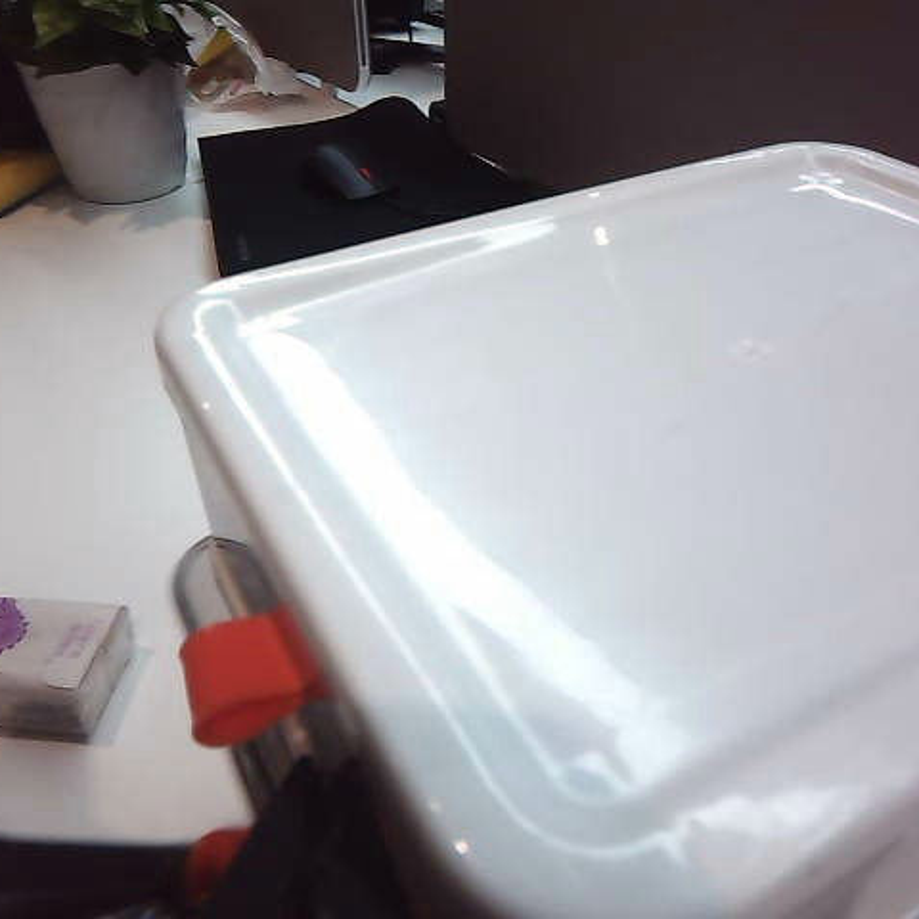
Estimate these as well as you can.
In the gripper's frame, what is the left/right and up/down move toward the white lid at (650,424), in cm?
Move 4.1 centimetres right and 2.2 centimetres up.
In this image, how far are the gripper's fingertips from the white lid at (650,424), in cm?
Something like 6.5 centimetres.
